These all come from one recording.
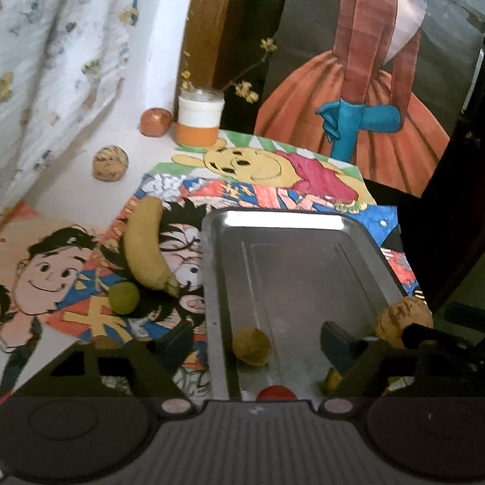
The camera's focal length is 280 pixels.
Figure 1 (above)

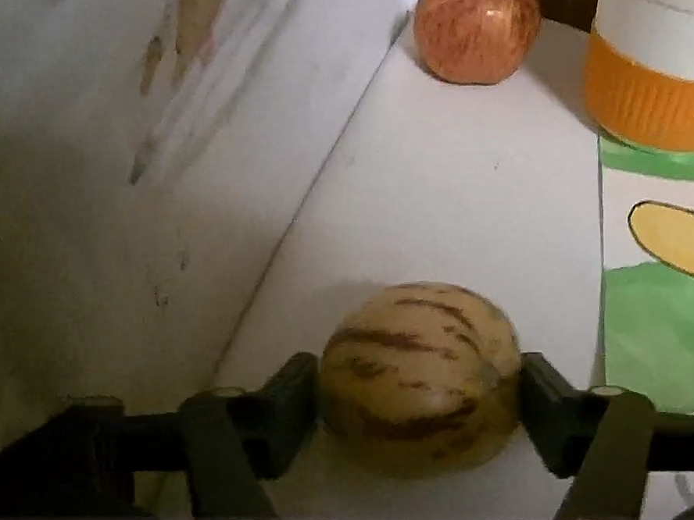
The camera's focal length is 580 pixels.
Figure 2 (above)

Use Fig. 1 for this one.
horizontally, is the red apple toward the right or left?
left

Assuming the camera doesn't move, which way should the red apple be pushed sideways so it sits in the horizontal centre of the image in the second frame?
left

